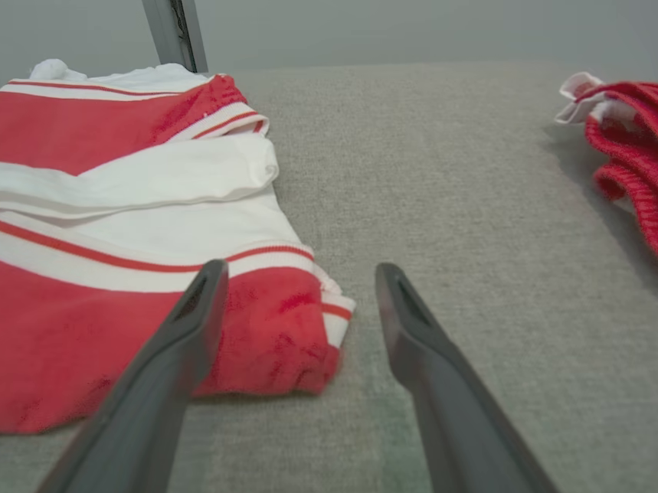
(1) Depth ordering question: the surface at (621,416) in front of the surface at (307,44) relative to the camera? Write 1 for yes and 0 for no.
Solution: 1
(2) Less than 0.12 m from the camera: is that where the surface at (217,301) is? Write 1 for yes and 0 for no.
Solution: 1
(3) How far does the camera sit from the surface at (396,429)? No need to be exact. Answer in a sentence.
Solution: The camera depth at the surface at (396,429) is 0.11 m.
